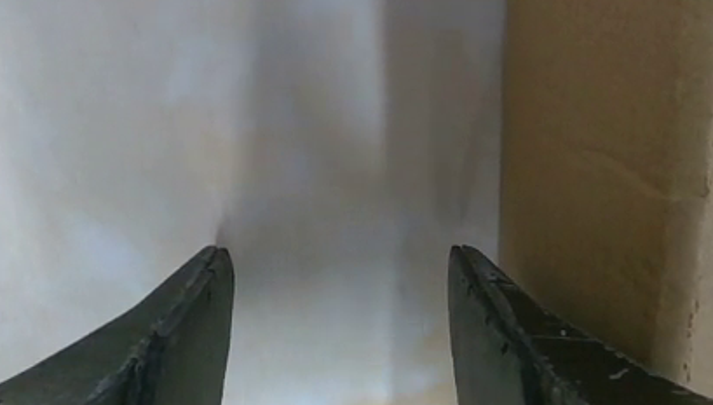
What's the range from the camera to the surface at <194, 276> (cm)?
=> 13 cm.
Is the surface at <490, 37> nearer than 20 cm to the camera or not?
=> Yes.
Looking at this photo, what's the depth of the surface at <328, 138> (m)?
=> 0.15 m.
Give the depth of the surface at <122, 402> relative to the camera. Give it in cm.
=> 8 cm.
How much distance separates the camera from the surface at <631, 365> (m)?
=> 0.09 m.
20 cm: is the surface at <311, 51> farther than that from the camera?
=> No.
